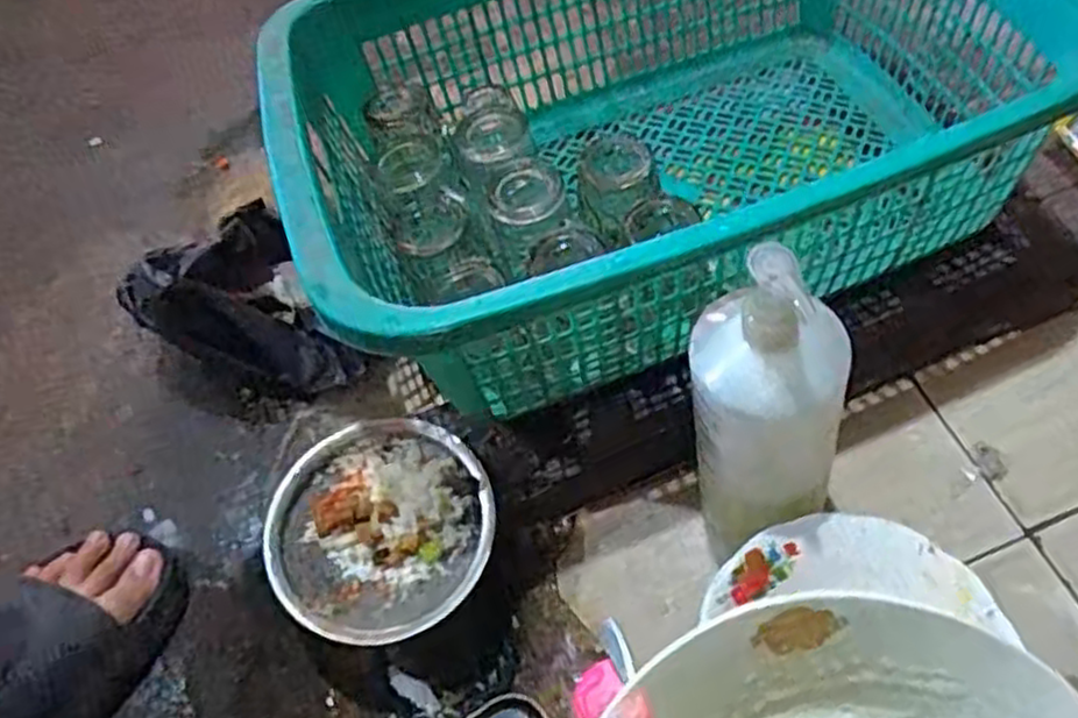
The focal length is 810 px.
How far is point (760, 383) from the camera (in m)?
0.523
